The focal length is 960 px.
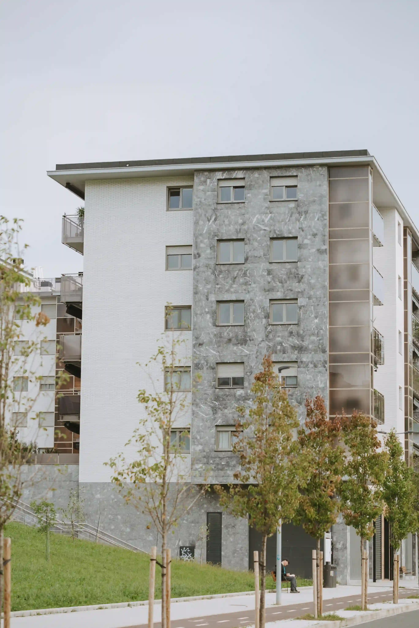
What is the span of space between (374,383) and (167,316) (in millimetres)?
35577

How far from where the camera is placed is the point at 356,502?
28.7m

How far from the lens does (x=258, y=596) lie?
731 inches

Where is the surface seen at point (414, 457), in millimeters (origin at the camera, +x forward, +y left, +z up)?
(61969, -13205, -9238)

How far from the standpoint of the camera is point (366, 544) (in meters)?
32.9

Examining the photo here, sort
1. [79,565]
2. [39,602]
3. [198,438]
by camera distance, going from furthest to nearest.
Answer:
[198,438] > [79,565] > [39,602]

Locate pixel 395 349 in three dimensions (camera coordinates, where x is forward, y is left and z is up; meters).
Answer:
(54.97, -10.63, -2.01)

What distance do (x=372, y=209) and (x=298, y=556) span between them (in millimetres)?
17591

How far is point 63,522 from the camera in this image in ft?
148

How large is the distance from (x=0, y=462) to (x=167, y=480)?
62.5ft

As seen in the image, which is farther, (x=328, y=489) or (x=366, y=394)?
(x=366, y=394)

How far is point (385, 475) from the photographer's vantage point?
109 ft

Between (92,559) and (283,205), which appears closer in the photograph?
(92,559)

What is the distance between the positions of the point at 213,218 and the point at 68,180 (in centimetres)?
849

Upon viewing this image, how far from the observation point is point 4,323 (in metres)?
12.8

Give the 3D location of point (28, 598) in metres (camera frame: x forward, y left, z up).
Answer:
(23.28, 4.37, -6.87)

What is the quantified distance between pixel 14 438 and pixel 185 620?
37.7 ft

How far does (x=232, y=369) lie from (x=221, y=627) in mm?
26864

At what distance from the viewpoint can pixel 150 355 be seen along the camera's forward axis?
4762 cm

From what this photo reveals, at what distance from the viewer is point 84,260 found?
49594 mm

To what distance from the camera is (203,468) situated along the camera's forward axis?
25.0 metres

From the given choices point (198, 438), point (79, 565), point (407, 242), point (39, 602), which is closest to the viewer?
point (39, 602)

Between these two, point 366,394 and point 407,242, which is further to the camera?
point 407,242
